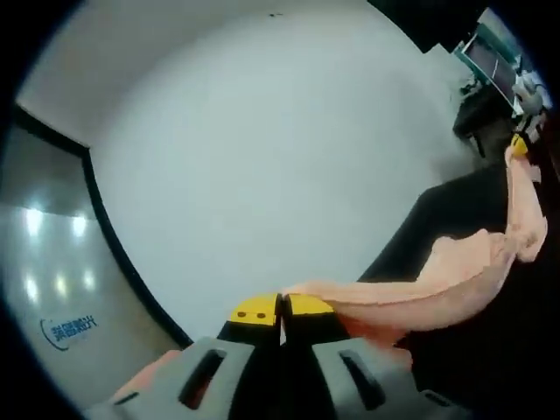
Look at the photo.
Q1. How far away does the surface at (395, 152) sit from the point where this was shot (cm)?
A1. 73.3 centimeters

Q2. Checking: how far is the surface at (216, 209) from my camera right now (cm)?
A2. 66.4 centimeters

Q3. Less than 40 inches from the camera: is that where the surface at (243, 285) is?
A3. Yes

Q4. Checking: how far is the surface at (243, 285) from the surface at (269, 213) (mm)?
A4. 286 millimeters

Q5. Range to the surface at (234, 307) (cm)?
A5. 62.9 centimeters

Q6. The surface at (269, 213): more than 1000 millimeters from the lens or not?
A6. No

